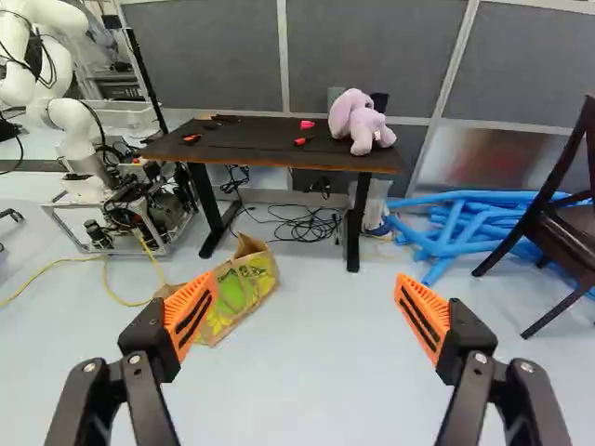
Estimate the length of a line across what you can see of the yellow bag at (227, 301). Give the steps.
Physical span ~ 49.4 cm
Opposite edges: (198, 342), (267, 246)
Apparent span = sqrt((267 - 198)**2 + (342 - 246)**2) = 118 px
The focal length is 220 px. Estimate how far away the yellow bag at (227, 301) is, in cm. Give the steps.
Distance = focal length * physical span / apparent span = 220 * 49.4 / 118 = 92.1 cm
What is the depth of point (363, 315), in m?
1.056
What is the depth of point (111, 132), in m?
1.123
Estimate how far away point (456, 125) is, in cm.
125.4
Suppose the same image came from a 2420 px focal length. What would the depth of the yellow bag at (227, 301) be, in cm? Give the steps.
Distance = focal length * physical span / apparent span = 2420 * 49.4 / 118 = 1013.1 cm
